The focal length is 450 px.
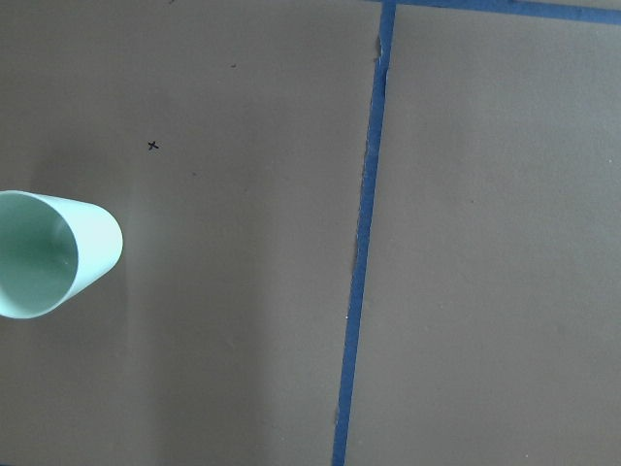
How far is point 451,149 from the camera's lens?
33.2 cm

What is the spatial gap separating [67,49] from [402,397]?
0.365 metres

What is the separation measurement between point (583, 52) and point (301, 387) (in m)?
0.326

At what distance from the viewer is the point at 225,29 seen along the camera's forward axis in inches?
12.92

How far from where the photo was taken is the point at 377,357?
34.7cm

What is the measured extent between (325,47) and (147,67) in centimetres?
13.3

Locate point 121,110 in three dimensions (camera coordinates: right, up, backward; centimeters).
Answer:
(-14.2, 9.1, -33.5)

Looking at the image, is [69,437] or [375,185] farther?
[69,437]

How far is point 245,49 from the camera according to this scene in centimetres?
32.9

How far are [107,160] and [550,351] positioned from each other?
1.206ft

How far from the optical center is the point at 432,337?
1.131ft

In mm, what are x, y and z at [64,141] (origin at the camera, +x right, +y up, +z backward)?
(-186, 68, -338)

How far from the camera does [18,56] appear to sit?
0.333 metres

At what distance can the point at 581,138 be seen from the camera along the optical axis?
32.9 centimetres

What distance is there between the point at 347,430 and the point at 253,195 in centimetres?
19.8

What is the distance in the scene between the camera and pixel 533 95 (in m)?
0.327

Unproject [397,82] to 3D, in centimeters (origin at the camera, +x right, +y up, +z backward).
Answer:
(6.3, 11.0, -32.9)

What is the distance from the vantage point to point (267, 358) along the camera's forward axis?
0.349m

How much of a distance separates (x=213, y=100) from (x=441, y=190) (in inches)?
7.18
